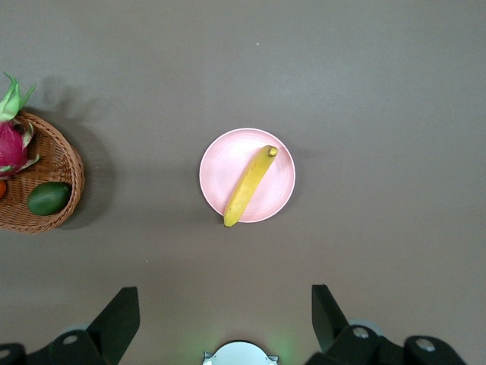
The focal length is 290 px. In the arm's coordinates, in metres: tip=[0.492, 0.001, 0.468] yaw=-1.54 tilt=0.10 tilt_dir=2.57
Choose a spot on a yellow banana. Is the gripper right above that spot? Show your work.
Yellow banana: pixel (249, 187)
Spot straight below the gripper: (248, 172)
Gap right in the image ≈ 0.001 m
Gap up in the image ≈ -0.029 m
Image right, in the arm's axes = (cos(yaw), sin(yaw)) = (cos(-1.54), sin(-1.54)) = (0.031, -1.000)
Image up, in the arm's axes = (-sin(yaw), cos(yaw)) = (1.000, 0.031)
Move = gap right · image right + gap up · image up = 0.001 · (0.031, -1.000) + (-0.029) · (1.000, 0.031) = (-0.029, -0.002) m
Goal = tip + move = (0.492, 0.001) + (-0.029, -0.002) = (0.463, -0.001) m
Length of the move = √((-0.029)² + (-0.002)²) = 0.029 m
Lined up (within 0.02 m)? 0.029 ≥ 0.02, so no
